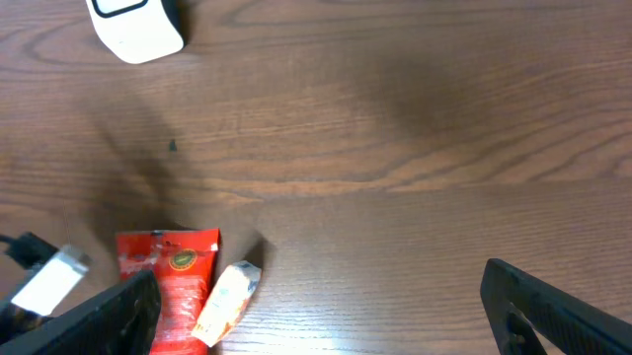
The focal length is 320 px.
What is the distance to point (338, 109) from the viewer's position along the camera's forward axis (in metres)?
0.375

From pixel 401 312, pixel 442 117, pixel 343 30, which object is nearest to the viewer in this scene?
pixel 401 312

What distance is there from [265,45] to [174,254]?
0.899 ft

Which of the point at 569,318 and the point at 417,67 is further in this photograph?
the point at 417,67

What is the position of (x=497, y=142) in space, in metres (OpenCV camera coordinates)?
(0.197, -0.036, 0.341)

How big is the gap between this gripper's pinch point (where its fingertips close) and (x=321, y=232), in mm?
257

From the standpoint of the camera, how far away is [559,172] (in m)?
0.326

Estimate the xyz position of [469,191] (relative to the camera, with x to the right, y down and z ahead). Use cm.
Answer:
(16.4, 1.6, 33.5)

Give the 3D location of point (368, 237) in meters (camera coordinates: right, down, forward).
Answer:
(0.059, 0.065, 0.342)

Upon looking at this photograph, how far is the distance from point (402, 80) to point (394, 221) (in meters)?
0.163

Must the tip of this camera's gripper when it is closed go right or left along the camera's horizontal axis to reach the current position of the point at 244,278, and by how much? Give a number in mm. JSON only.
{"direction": "left", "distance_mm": 65}

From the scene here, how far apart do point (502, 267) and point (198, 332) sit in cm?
29.4

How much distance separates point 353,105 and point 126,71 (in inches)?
12.24

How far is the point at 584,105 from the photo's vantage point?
33.5 centimetres

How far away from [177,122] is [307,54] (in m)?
0.185

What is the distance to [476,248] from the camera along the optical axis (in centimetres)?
32.4

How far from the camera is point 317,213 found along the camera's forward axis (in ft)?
1.166

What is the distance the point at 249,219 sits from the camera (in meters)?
0.366

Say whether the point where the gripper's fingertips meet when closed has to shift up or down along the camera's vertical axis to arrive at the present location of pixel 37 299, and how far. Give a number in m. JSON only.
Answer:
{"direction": "down", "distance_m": 0.052}

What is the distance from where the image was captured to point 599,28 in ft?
1.143

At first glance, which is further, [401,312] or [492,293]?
[401,312]

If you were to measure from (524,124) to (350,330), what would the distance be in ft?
0.937

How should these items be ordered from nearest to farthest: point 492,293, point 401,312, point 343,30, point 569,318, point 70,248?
point 569,318, point 492,293, point 70,248, point 401,312, point 343,30

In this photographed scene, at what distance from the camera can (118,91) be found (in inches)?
16.84

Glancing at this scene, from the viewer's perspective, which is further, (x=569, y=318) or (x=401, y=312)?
(x=401, y=312)

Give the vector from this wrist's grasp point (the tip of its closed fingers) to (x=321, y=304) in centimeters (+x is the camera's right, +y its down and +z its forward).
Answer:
(0.9, 10.0, 24.1)

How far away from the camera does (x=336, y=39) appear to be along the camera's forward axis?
393mm
